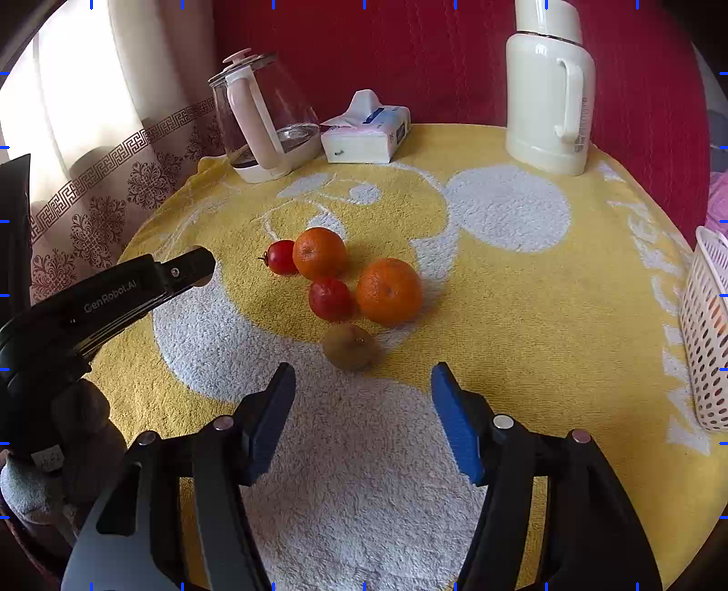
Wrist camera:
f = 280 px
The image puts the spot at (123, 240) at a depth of 52.6 centimetres.
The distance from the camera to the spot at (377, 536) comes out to 9.8 centimetres.
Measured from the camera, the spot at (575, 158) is 24.3 centimetres away.
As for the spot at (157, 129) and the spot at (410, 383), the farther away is the spot at (157, 129).
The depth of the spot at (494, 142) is 32.8 centimetres.
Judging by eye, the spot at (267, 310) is 20.5 centimetres from the camera.
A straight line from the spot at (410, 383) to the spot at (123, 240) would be 78.0 centimetres long.
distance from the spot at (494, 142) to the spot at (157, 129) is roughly 82.0 centimetres
